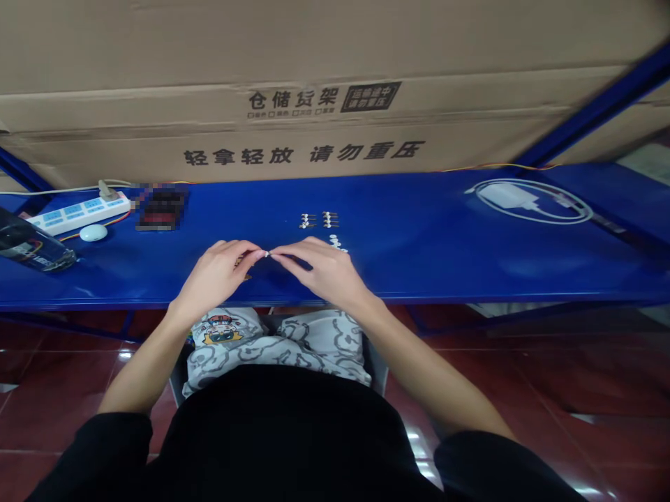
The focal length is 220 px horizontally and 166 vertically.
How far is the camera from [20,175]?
0.26 meters

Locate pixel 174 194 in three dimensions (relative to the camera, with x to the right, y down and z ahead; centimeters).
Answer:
(-36.1, -18.2, 43.2)

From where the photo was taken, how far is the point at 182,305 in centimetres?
21.7

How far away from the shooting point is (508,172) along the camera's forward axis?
28.47 inches

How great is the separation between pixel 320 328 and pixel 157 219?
1.582ft

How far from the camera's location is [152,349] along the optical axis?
0.21 m

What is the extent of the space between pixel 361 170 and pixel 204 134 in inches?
14.32

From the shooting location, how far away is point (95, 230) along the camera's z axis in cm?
28.5

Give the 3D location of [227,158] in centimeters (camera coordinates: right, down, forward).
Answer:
(-21.5, -26.3, 42.7)

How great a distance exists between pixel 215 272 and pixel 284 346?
334mm

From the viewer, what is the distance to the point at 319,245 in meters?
0.30

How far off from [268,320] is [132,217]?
1.651 feet

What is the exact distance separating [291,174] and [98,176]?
458mm

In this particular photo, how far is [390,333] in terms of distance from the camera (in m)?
0.32

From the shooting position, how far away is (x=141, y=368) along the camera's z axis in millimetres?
202

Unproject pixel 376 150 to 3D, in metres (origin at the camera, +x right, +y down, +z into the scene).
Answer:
(0.075, -0.278, 0.546)

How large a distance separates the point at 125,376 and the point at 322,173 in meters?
0.62

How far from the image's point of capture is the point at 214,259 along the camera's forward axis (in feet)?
0.78
